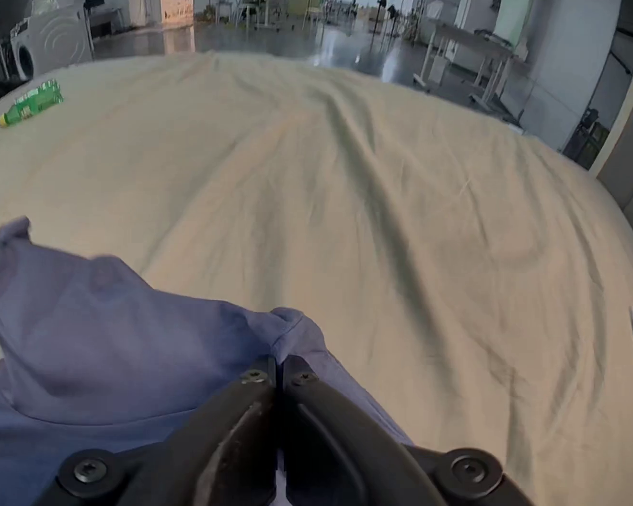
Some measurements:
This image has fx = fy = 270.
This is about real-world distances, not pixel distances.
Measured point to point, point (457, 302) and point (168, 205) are 9.0 in apart.
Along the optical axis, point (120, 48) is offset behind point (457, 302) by 107.8 in.
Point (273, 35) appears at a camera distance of 131.0 in.
